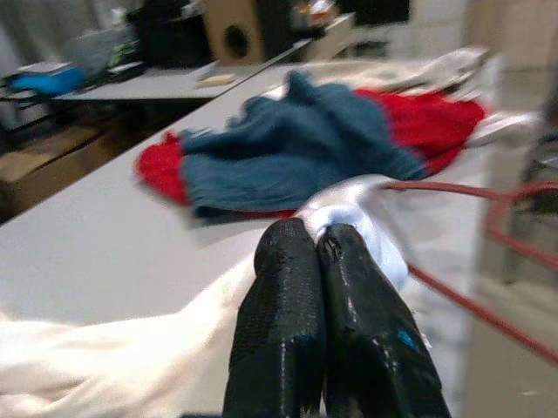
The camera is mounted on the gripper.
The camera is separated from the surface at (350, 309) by six centimetres.
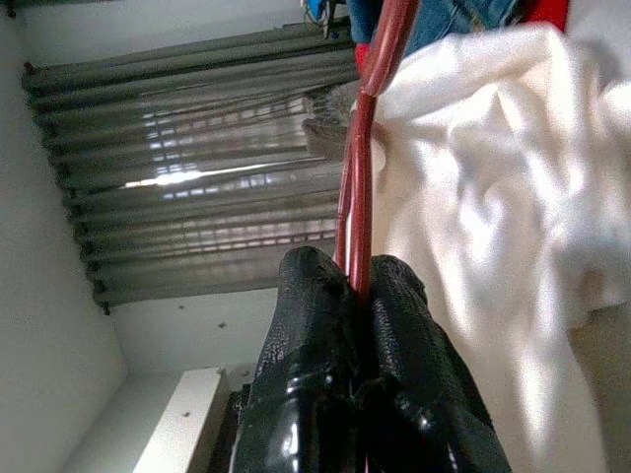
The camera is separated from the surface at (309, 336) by six centimetres.
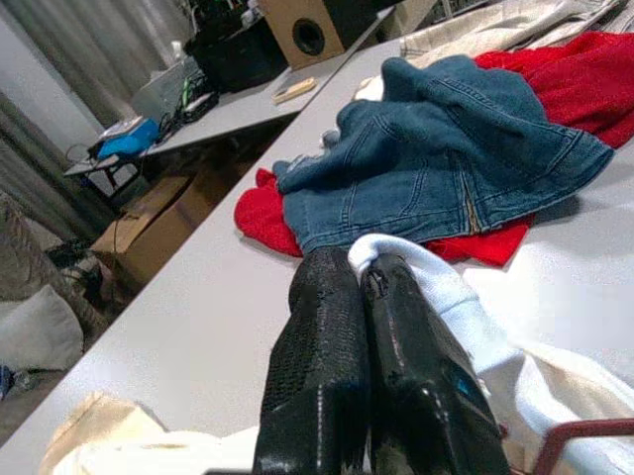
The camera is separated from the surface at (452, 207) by forty-two centimetres.
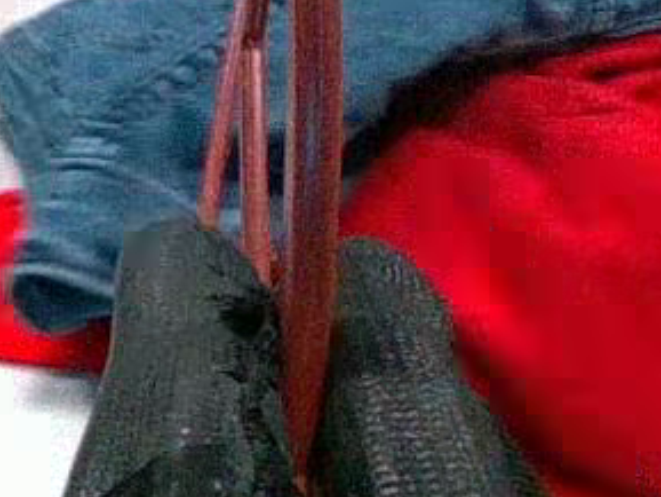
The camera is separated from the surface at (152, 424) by six centimetres.
